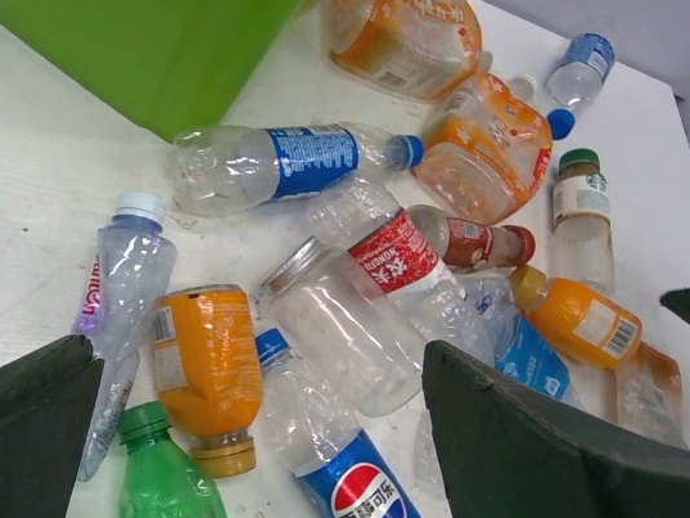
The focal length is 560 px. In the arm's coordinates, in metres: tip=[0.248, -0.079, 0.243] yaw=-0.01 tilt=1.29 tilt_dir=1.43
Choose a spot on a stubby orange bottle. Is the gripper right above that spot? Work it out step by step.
Stubby orange bottle: pixel (590, 329)
Spot straight below the gripper: (119, 431)
Error right in the picture ≈ 0.394 m
Error up in the picture ≈ 0.109 m
Picture right, in the arm's axes = (cos(yaw), sin(yaw)) = (cos(-0.01), sin(-0.01)) = (1.000, -0.010)
Picture up, in the arm's axes = (-sin(yaw), cos(yaw)) = (0.010, 1.000)
Move = error right · picture right + error up · picture up = 0.394 · (1.000, -0.010) + 0.109 · (0.010, 1.000) = (0.395, 0.105) m
Target = tip + move = (0.248, -0.079) + (0.395, 0.105) = (0.643, 0.026) m
Length of the move = √(0.395² + 0.105²) = 0.409 m
Lined up (within 0.02 m)? 0.409 ≥ 0.02, so no
